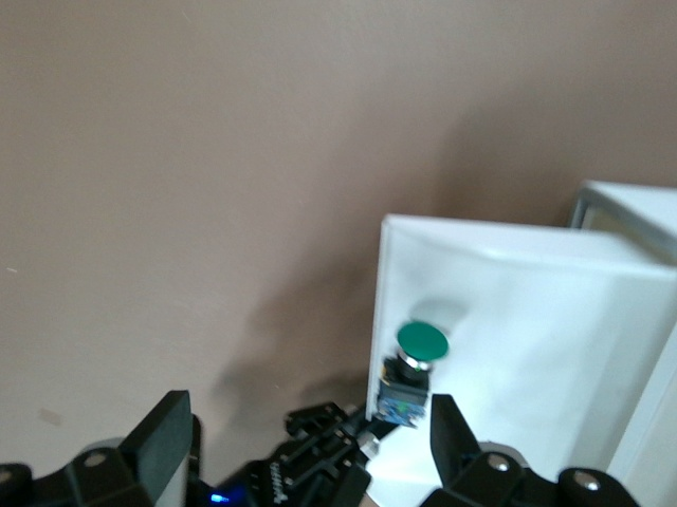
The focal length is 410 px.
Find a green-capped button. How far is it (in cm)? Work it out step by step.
Location: (421, 340)
Endpoints: (400, 330), (445, 353)
Size in pixels = sqrt((445 - 400)**2 + (353 - 330)**2) = 51 px
Actual size ~ 3.5 cm
Distance from the camera = focal length * actual size / size in pixels = 410 * 3.5 / 51 = 28.1 cm
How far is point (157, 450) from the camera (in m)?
0.122
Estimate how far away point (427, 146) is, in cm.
33.2
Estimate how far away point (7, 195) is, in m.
0.397
